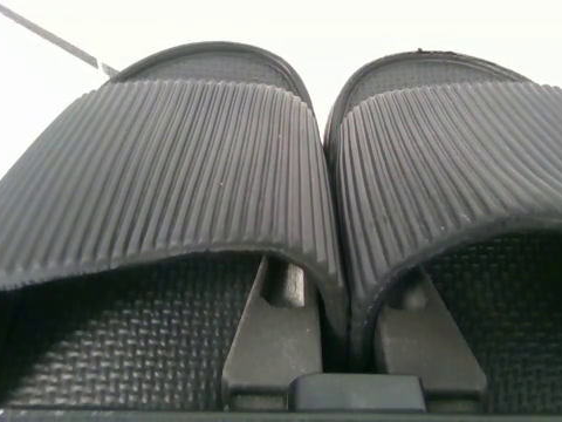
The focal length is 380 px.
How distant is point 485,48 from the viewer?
35.4 cm

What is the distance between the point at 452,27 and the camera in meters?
0.37

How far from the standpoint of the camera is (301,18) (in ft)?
1.26

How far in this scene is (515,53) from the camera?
0.35m

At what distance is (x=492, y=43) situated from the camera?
1.169ft

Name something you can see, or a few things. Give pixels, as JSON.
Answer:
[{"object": "ribbed straps", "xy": [213, 164]}]

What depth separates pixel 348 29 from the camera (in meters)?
0.37
